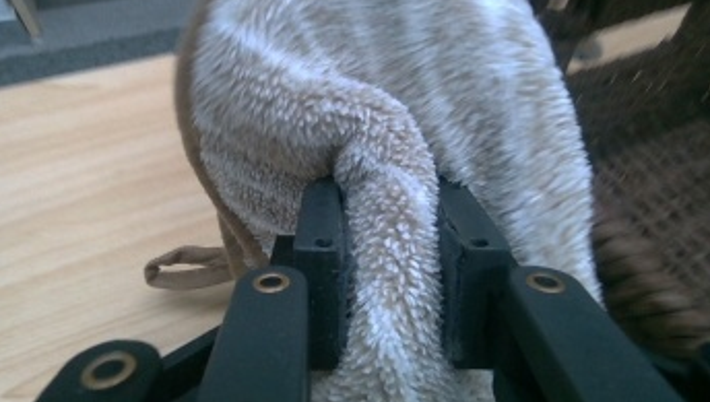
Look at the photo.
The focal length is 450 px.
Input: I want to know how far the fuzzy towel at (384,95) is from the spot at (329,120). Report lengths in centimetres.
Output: 1.3
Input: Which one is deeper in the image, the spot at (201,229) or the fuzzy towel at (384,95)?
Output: spot at (201,229)
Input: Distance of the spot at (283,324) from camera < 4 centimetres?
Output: no
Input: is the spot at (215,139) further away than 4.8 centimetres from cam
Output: yes
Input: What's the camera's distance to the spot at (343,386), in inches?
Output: 3.0
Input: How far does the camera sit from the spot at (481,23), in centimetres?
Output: 9.9
